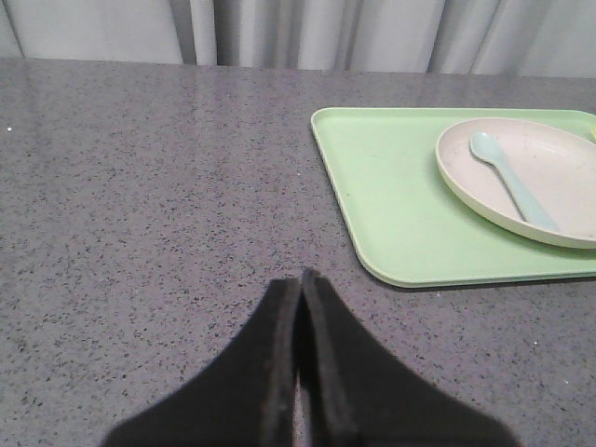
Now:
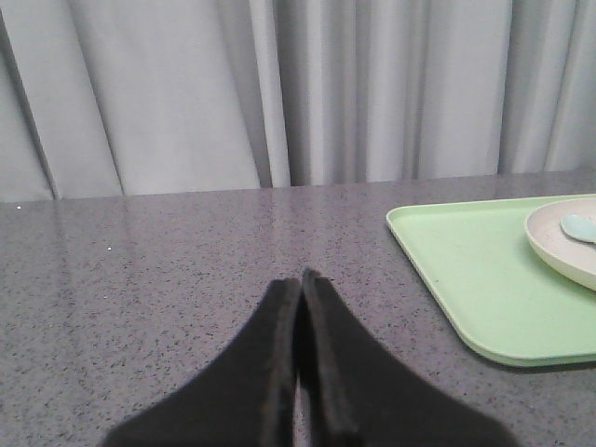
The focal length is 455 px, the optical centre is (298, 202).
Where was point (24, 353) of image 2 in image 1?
out of view
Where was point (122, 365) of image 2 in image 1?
[30, 272]
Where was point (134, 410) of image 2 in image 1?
[45, 320]
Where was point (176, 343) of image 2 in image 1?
[87, 249]
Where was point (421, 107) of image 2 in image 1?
out of view
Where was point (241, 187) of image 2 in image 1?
[161, 61]
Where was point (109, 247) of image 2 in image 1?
[9, 127]
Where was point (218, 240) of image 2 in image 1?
[133, 129]
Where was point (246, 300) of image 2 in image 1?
[161, 204]
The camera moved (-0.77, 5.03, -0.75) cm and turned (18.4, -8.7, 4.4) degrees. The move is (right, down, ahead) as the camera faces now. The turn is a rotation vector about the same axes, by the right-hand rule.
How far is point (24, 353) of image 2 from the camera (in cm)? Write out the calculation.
In image 1: out of view, so can't triangulate
Estimated depth ≈ 33.3 cm
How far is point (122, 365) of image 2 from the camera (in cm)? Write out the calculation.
In image 1: (30, 272)
Lens distortion: small
Corrected for the turn = (30, 272) rotated by (-18.4, 8.7, -4.4) degrees = (104, 443)
Shift in y = 443 - 365 = 78 px
Pixels from centre = 443 - 202 = 241 px
Depth = (focal length · move down - pixels from centre · move ahead) / shift = (455 · 5.03 - 241 · (-0.75)) / 78 = (2288.65 - (-180.75)) / 78 = 2469.4 / 78 = 31.7 cm
